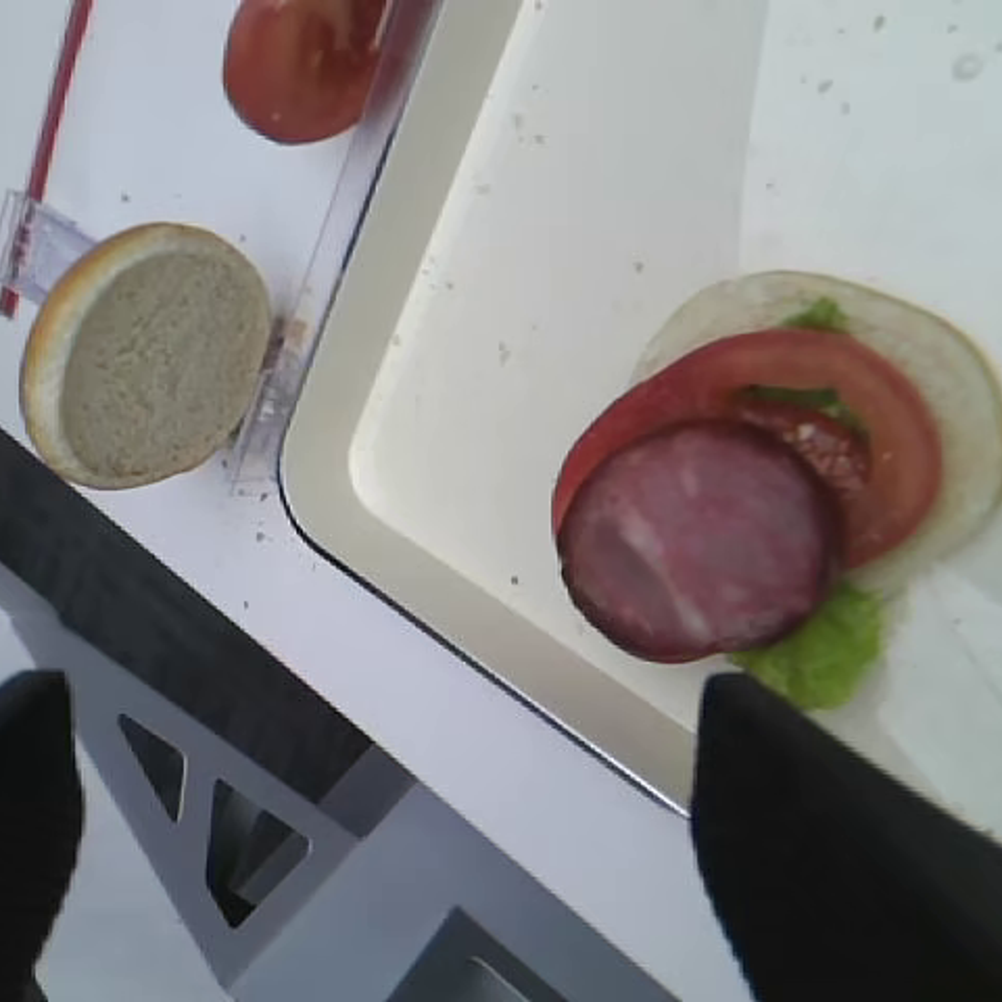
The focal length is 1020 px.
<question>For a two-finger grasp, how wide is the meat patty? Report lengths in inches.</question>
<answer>2.4</answer>
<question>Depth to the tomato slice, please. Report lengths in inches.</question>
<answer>8.8</answer>
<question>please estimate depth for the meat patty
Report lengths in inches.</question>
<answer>8.9</answer>
